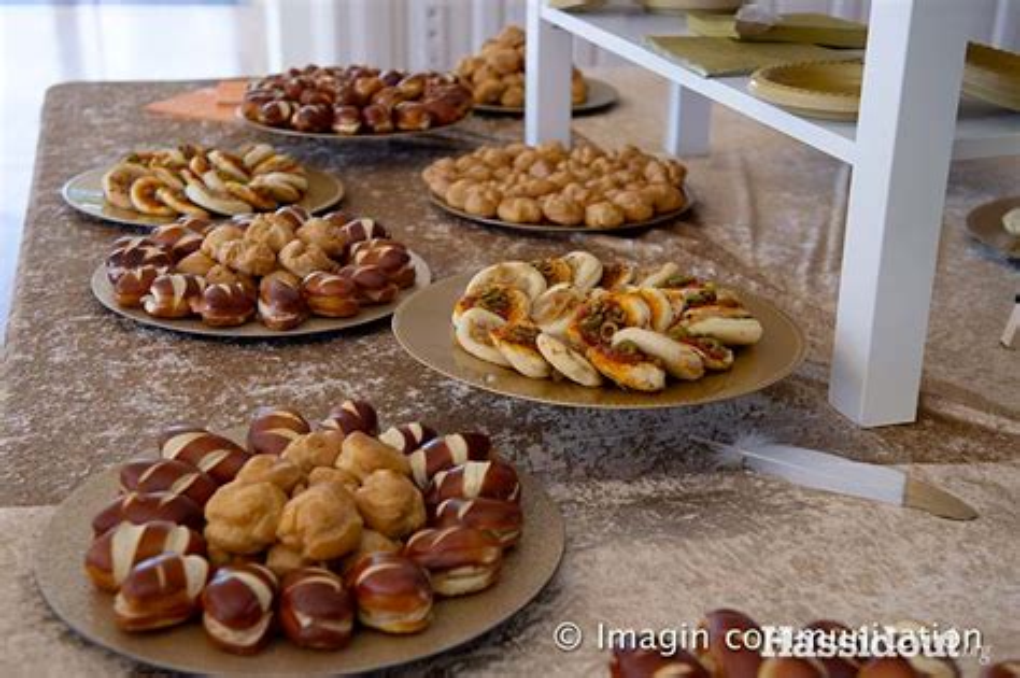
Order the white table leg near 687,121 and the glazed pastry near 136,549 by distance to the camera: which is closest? glazed pastry
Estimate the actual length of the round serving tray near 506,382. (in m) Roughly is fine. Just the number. 0.3
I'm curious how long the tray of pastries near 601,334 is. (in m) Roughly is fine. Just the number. 0.3
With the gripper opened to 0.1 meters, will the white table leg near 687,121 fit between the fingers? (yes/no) Yes
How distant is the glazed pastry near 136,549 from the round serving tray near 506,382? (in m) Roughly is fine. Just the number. 0.3
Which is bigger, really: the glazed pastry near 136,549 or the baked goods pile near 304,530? baked goods pile
